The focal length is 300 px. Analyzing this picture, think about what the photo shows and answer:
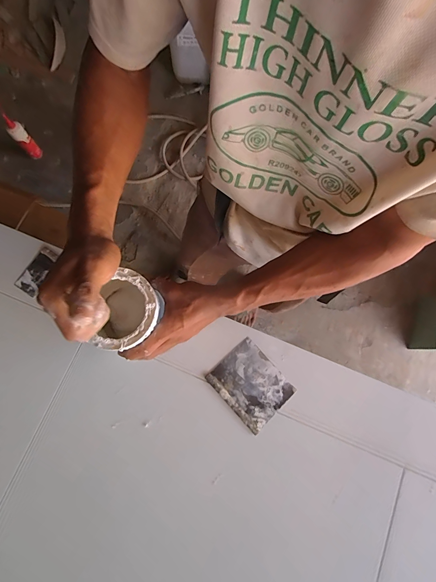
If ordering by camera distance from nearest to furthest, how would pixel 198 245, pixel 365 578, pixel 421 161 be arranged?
pixel 421 161
pixel 365 578
pixel 198 245

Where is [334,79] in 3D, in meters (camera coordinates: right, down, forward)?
(0.086, -0.156, 0.219)

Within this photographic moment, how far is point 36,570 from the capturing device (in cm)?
62.8

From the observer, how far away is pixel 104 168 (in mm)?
339

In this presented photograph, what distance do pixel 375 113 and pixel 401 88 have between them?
2.5 cm

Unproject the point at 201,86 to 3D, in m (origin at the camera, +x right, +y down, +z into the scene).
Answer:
(-0.084, -1.058, 1.524)

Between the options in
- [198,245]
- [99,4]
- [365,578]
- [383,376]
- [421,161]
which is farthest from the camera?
[383,376]

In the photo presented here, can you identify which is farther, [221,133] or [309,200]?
[309,200]

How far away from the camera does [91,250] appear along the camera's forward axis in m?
0.29

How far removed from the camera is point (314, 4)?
191mm

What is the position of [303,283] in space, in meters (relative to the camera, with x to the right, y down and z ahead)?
(0.111, -0.010, 0.393)

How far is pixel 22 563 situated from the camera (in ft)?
2.08

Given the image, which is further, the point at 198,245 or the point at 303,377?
the point at 198,245

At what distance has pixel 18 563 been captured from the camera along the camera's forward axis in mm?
634

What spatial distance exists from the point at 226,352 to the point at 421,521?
3.823ft

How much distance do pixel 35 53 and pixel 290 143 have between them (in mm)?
1958

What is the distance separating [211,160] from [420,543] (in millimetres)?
1415

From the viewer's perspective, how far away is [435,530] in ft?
3.52

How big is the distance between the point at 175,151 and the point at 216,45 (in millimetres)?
1349

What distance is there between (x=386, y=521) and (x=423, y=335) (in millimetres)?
957

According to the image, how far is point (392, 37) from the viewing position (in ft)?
0.57

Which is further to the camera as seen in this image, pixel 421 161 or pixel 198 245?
pixel 198 245

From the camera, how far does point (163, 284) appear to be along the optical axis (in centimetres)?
45.2
